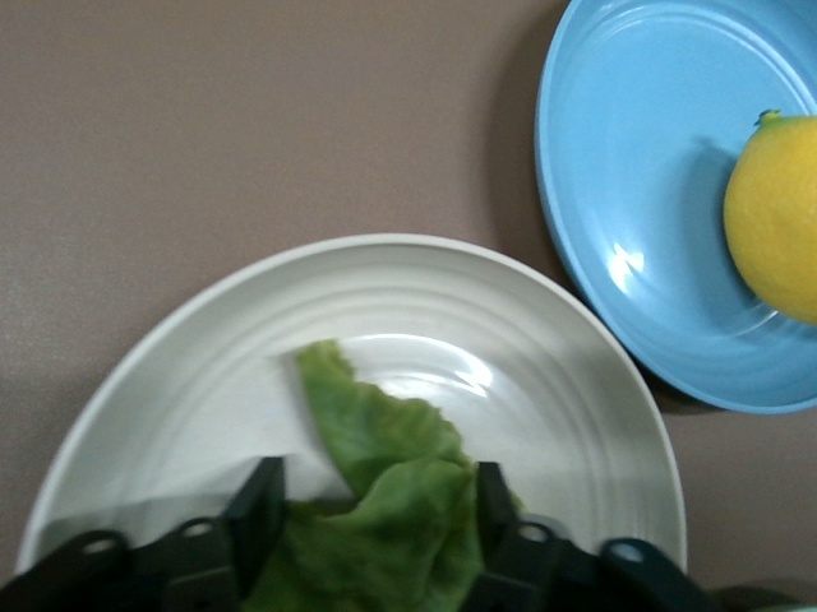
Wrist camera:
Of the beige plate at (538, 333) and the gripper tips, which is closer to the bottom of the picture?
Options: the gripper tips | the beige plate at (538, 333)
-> the gripper tips
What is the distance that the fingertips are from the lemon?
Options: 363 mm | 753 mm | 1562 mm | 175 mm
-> 175 mm
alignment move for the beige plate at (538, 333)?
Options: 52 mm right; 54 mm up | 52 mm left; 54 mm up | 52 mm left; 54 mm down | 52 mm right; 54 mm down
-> 52 mm right; 54 mm up
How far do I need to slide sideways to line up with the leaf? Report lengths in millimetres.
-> 2 mm right
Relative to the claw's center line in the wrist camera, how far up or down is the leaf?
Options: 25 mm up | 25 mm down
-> 25 mm up
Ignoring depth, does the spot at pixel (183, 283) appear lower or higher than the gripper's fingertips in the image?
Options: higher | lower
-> higher
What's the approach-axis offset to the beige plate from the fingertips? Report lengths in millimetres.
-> 7 mm
